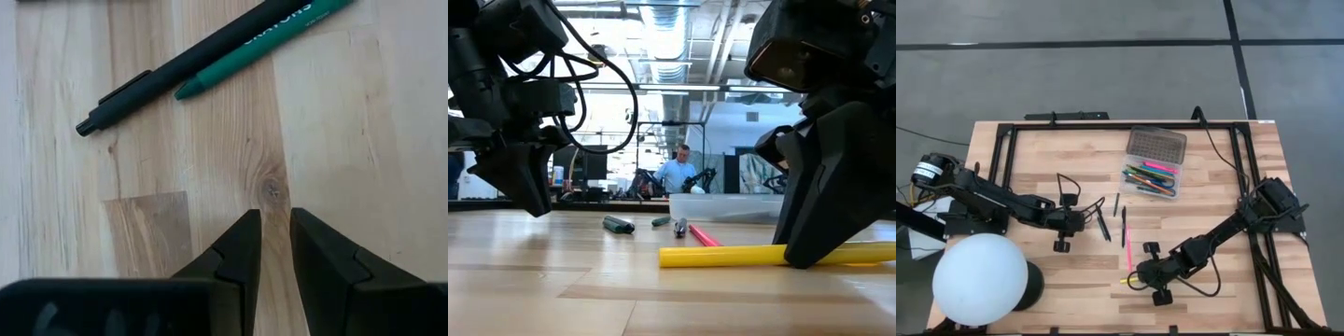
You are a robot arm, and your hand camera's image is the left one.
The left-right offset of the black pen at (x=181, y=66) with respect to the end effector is 4 centimeters left.
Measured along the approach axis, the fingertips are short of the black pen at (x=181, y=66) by 4 centimeters.
